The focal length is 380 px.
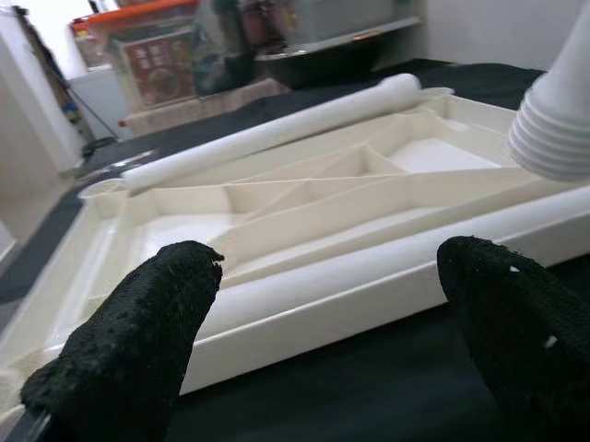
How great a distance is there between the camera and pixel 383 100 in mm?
457

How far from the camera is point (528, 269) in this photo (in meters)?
0.074

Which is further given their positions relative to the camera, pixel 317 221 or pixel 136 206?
pixel 136 206

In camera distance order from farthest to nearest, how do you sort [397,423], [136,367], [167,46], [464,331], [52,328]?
[167,46] → [52,328] → [397,423] → [464,331] → [136,367]

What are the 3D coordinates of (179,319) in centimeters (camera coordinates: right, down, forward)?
(-2.4, 2.0, 7.6)

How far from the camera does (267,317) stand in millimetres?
187

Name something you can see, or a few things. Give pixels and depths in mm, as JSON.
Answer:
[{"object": "tabletop", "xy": [303, 184], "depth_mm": 325}]

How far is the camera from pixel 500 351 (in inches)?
3.01

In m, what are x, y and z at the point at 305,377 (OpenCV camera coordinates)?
(0.004, 0.080, 0.194)

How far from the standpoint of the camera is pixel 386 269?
0.659ft

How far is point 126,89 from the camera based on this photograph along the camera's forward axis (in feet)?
3.629

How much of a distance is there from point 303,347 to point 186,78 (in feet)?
3.553

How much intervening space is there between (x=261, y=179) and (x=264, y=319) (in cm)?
22.3

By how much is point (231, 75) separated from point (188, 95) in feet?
0.470

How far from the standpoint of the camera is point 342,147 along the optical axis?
43.8 centimetres

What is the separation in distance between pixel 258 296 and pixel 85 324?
0.135 m

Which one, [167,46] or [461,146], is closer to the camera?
[461,146]

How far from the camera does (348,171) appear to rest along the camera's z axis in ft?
1.226
